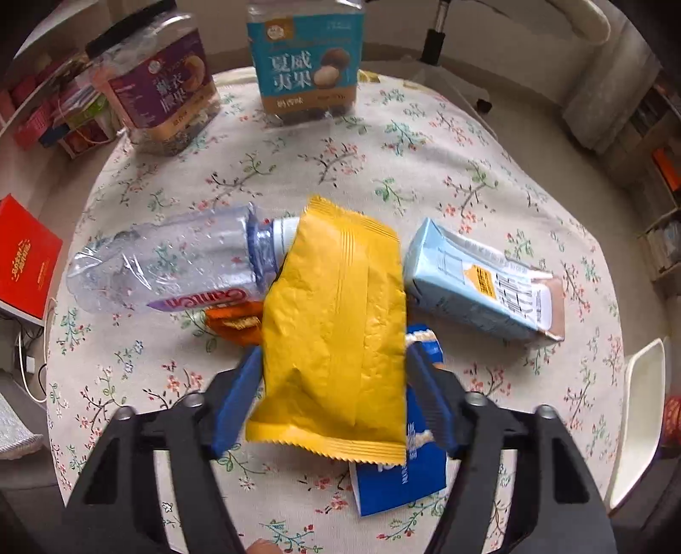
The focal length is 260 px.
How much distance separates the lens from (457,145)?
21.7 cm

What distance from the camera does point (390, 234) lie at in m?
0.142

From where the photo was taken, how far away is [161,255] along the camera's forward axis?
0.399 feet

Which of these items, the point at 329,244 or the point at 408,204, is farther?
the point at 408,204

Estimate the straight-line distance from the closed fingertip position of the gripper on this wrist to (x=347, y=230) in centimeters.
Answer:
6.1

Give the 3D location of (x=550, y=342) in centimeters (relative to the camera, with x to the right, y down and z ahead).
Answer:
(14.2, 4.0, 12.7)

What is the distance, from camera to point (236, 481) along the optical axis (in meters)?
0.119

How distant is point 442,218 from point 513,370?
0.128m

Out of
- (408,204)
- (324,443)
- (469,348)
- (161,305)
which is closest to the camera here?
(324,443)

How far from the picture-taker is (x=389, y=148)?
208 millimetres

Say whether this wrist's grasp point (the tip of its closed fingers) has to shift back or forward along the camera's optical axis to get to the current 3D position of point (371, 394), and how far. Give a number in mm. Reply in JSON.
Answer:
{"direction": "back", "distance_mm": 26}

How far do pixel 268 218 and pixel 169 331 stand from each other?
107 millimetres

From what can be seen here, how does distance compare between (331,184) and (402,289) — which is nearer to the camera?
(402,289)

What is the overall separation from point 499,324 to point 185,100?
319 millimetres

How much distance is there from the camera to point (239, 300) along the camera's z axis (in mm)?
135

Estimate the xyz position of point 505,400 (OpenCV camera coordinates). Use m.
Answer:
(0.119, 0.082, 0.141)

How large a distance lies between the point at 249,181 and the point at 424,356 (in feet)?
0.585

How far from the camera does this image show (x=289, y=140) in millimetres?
207

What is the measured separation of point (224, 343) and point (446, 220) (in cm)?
18.2

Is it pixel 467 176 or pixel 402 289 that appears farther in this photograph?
pixel 467 176

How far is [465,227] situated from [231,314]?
180mm

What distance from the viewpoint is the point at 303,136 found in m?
0.210

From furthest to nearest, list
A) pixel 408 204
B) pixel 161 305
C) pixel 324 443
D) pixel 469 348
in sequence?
pixel 408 204
pixel 469 348
pixel 161 305
pixel 324 443

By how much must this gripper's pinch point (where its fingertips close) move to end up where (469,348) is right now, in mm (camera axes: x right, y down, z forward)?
(89, 9, 24)

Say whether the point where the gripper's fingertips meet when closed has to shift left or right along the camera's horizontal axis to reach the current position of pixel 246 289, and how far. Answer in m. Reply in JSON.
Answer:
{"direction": "left", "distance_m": 0.046}

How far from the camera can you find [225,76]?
0.244 meters

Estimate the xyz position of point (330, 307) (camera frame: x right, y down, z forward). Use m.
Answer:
(-0.002, 0.011, 0.116)
